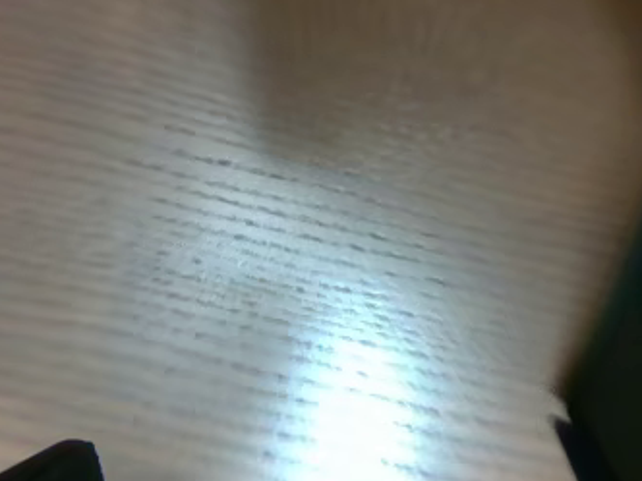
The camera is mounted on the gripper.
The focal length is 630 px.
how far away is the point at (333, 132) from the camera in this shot 15.8 centimeters
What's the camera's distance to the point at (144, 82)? 15.8 centimeters
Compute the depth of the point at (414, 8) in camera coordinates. 14.5 centimeters
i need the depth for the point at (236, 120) 15.9 centimeters
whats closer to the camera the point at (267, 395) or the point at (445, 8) the point at (445, 8)
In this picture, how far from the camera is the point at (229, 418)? 19.3 centimeters
